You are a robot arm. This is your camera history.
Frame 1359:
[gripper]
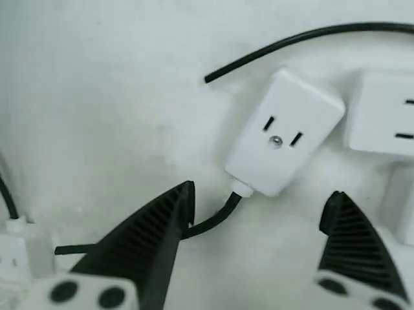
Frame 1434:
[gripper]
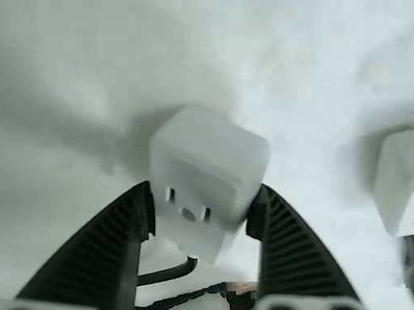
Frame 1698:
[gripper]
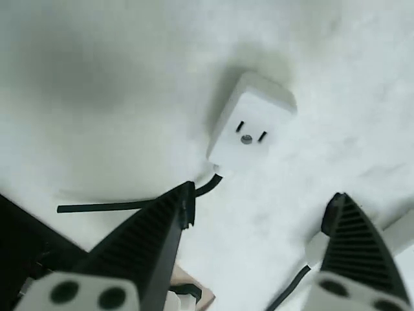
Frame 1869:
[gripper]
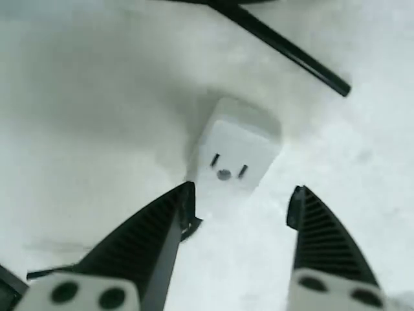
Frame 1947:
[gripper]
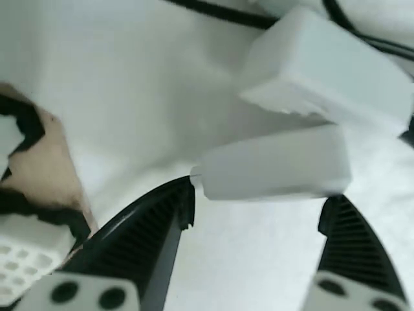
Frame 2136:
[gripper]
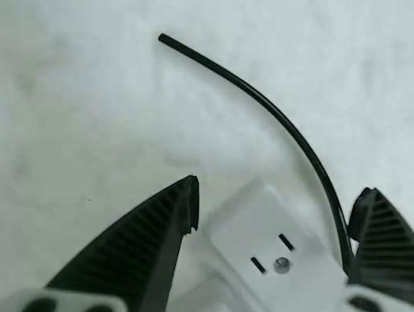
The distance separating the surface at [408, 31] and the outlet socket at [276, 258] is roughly 9.8 cm.
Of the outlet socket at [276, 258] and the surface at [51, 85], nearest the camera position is the outlet socket at [276, 258].
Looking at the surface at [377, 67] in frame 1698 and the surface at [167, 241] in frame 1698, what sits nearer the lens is the surface at [167, 241] in frame 1698.
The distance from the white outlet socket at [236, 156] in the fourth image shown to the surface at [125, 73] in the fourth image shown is 6.0 cm.
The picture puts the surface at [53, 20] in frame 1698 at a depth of 13.6 cm.
